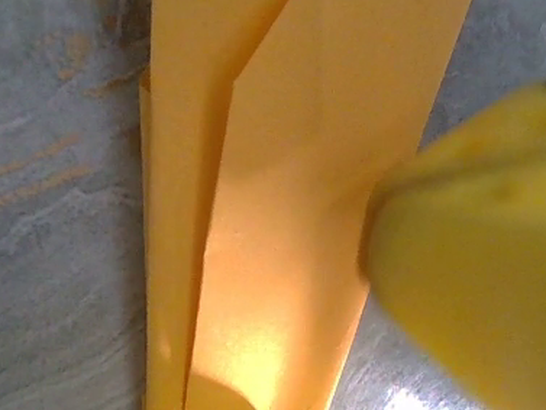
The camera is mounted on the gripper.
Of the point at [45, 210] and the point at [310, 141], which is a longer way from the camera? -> point at [310, 141]
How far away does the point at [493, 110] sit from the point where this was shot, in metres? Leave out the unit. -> 0.085
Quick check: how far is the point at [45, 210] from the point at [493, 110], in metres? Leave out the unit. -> 0.064
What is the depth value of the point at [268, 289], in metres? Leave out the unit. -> 0.083
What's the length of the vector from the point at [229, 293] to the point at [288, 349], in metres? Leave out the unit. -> 0.017
